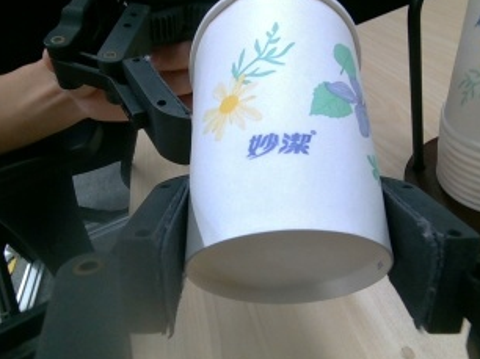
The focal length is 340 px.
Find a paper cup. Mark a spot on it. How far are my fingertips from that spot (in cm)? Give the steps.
Where the fingertips would meet: at (280, 199), depth ≈ 11.2 cm
Paper cup: at (289, 245), depth ≈ 6.6 cm
Ahead = object depth − fingertip depth = 6.6 − 11.2 = -4.6 cm
Right of the fingertips ≈ -0.2 cm
Down from the fingertips ≈ 0.6 cm
Straight-line distance = √(ahead² + right² + down²) = √((-4.6)² + (-0.2)² + 0.6²) = 4.6 cm
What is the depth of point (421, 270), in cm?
6.9
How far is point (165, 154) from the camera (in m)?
0.12
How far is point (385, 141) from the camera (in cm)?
28.1
